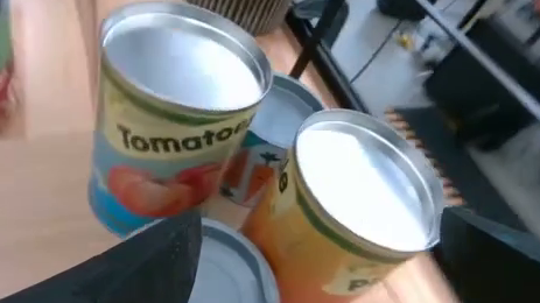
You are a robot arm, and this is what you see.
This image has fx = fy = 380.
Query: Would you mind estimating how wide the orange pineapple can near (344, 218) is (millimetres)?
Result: 82 millimetres
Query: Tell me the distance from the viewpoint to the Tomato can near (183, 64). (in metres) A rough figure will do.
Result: 0.15 metres
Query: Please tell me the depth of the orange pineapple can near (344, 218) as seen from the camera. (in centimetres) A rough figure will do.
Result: 13 centimetres
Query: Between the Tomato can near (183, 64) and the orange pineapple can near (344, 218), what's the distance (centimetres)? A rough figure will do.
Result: 9 centimetres
